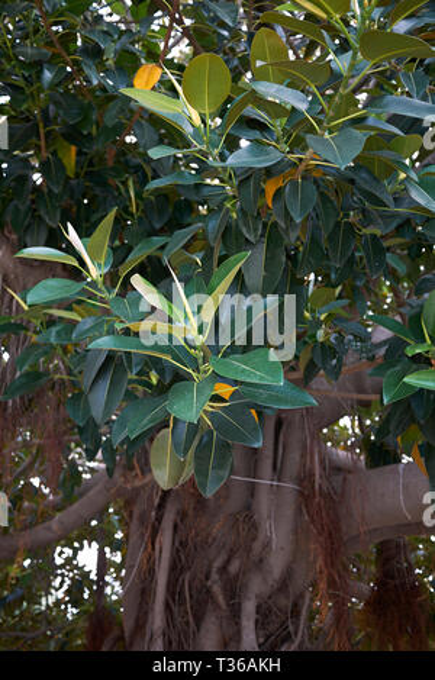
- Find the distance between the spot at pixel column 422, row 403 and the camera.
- Close to 2.69 meters.
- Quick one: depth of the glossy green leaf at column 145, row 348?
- Estimated at 2.17 meters.
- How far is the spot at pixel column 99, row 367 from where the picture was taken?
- Depth: 2.49 meters.
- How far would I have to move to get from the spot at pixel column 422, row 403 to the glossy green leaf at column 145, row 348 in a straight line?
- My estimate is 0.79 meters.
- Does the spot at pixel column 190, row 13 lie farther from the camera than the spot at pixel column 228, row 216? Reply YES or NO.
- YES
